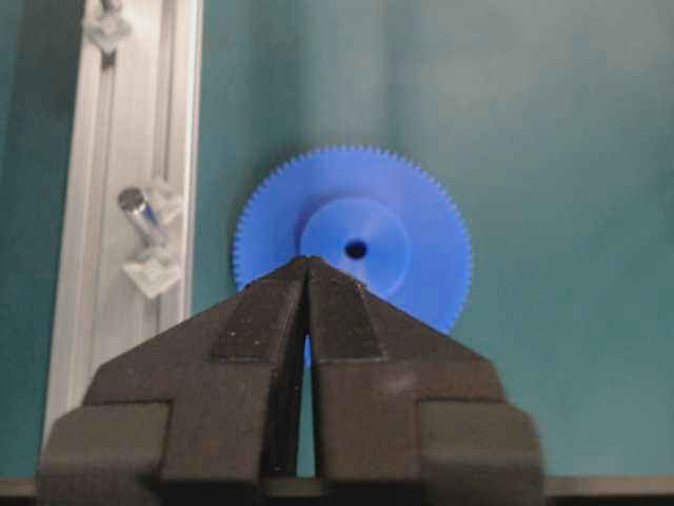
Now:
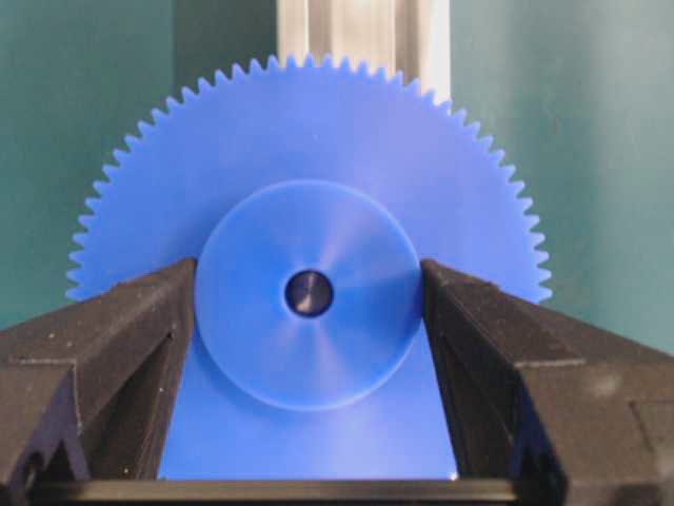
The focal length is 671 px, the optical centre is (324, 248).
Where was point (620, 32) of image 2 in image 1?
out of view
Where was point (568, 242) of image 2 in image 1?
[255, 24]
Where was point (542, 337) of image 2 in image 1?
on the gripper
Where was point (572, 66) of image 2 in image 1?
out of view
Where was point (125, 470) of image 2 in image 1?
out of view
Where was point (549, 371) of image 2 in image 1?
on the gripper
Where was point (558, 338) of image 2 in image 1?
on the gripper
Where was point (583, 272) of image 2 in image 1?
[264, 39]
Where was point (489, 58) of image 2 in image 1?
out of view
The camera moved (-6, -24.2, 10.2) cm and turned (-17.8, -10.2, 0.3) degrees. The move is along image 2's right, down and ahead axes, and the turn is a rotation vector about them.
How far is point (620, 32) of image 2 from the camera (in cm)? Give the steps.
Match in image 1: out of view, so can't triangulate
Depth by eye ≈ 23.2 cm
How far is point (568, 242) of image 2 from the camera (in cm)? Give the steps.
Match in image 1: (255, 24)
Lens distortion: small
Corrected for the turn = (255, 24) rotated by (17.8, 10.2, -0.3) degrees = (372, -243)
Parallax in y = -243 − 242 = -485 px
Pixels from centre = -243 − 248 = -491 px
Depth = (focal length × move down − pixels from centre × move ahead) / parallax = (671 × (-24.2) − (-491) × 10.2) / (-485) = (-16238.2 − (-5008.2)) / (-485) = -11230 / (-485) = 23.2 cm
